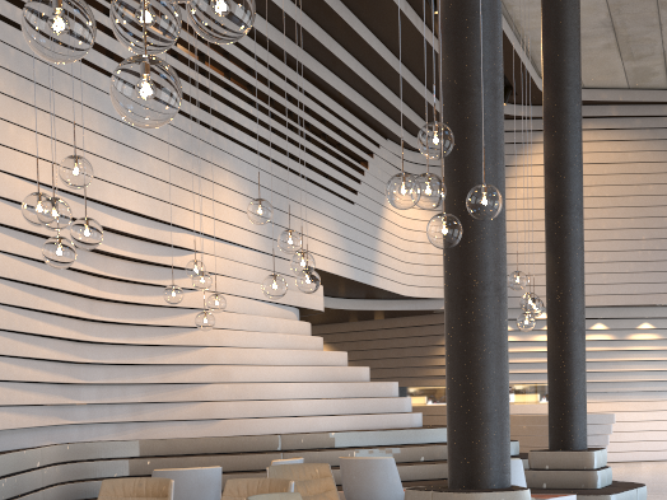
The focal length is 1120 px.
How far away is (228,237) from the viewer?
38.5ft

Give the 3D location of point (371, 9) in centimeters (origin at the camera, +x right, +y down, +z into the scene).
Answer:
(46, -275, 1374)

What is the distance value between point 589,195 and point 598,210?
0.96 feet

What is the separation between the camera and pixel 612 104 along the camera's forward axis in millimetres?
18713

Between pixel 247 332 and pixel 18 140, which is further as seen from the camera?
pixel 247 332

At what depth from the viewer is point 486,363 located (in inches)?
253

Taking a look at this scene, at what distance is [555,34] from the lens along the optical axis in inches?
433

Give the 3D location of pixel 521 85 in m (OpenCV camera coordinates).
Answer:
(2.87, -2.47, 17.60)

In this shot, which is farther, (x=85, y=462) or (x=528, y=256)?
(x=528, y=256)

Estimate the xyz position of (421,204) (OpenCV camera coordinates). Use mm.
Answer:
(412, -208, 5296)

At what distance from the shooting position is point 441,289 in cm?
1867

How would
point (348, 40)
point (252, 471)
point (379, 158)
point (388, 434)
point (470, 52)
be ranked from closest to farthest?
point (470, 52) → point (252, 471) → point (388, 434) → point (348, 40) → point (379, 158)

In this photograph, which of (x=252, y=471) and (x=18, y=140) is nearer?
(x=18, y=140)

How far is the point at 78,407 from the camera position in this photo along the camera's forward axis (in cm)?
1032

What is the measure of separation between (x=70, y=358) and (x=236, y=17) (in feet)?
23.8

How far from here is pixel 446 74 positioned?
6.72 metres

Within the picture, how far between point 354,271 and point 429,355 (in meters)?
4.89

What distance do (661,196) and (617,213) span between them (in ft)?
2.50

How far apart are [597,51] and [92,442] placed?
9711 millimetres

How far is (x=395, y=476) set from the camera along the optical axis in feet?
30.4

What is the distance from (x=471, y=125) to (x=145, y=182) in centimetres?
429

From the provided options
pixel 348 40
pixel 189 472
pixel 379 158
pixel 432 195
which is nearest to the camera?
pixel 432 195

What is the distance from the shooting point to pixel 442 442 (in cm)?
1226
